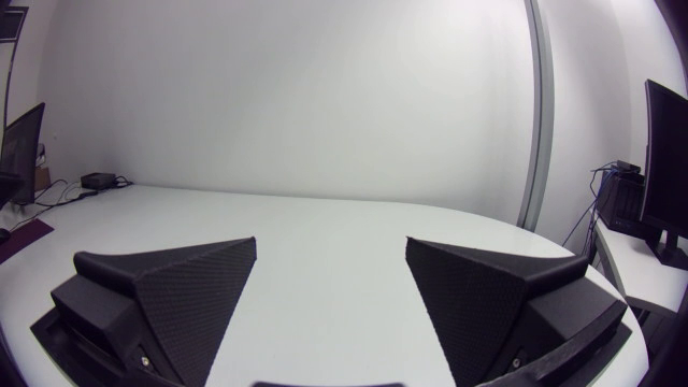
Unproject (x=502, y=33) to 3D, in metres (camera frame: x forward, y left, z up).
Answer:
(0.621, -0.619, 0.544)

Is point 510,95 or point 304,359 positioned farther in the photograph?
point 510,95

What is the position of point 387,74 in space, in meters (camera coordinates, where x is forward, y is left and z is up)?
(0.702, -0.165, 0.332)

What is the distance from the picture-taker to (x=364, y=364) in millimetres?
214

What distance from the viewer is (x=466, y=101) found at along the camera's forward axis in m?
0.707

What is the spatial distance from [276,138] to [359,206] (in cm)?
34.4

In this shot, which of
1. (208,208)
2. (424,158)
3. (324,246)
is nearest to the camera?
(324,246)

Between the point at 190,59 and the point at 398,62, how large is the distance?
2.410 feet

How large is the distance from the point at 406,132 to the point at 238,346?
28.24 inches

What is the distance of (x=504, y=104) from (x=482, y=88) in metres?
0.114

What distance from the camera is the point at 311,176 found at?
0.801 m

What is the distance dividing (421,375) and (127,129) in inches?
49.87

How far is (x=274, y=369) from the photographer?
0.660 feet

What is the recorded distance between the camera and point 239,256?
0.303 feet

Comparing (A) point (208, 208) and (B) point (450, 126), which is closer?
(A) point (208, 208)

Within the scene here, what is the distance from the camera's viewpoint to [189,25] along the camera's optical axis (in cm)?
66.9

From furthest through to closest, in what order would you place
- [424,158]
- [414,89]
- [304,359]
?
[424,158] > [414,89] > [304,359]

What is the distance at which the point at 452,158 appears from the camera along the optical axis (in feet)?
2.497

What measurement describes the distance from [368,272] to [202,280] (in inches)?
14.66

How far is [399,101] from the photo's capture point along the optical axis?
72.3 centimetres

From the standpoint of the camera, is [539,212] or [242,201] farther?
[242,201]

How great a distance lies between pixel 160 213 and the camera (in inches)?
23.02

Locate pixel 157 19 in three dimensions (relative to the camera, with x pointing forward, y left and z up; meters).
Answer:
(0.655, 0.750, 0.682)
